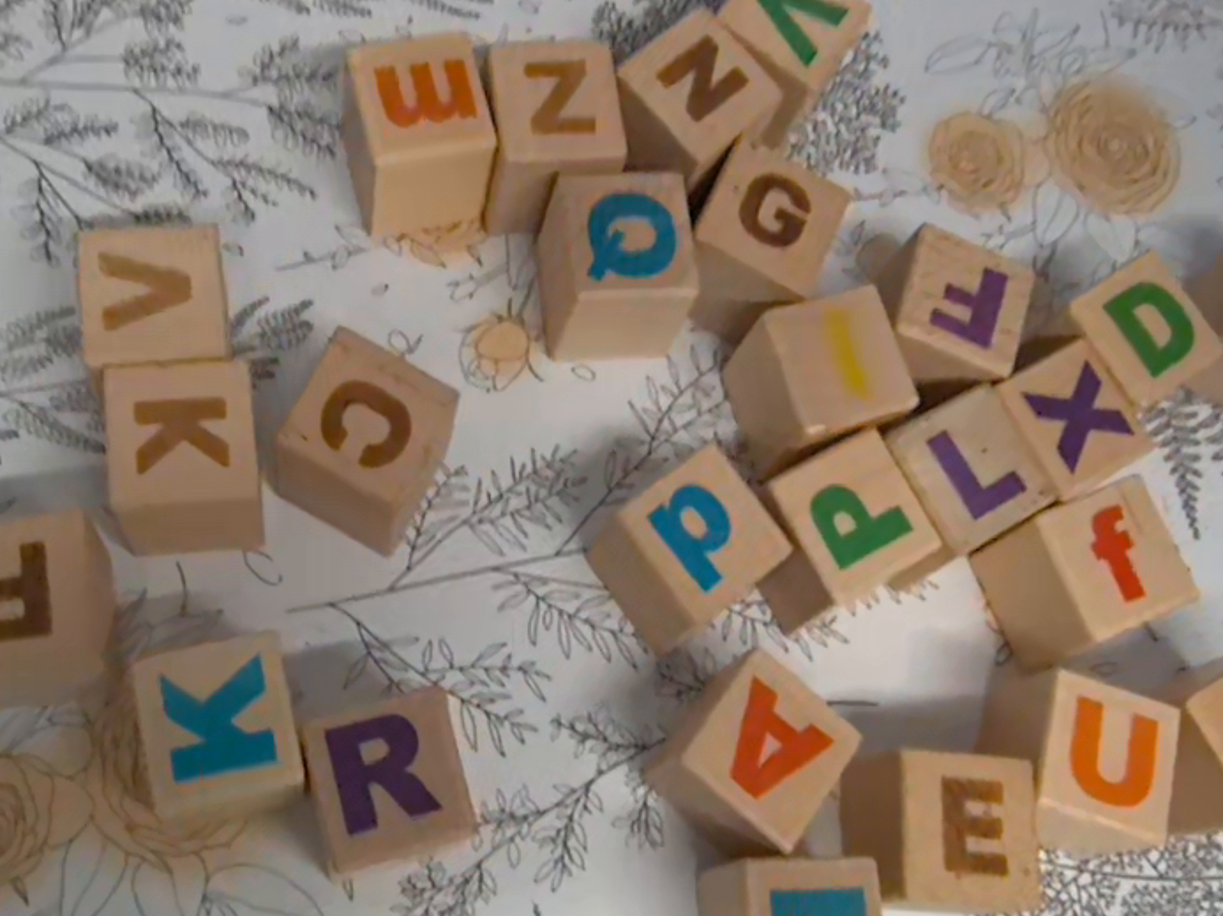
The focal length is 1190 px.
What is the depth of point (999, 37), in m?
0.33
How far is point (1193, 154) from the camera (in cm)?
33.3
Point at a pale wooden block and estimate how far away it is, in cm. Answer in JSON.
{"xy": [177, 410], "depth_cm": 24.6}
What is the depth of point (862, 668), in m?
0.28
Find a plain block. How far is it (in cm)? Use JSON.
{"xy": [789, 911], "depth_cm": 23.8}
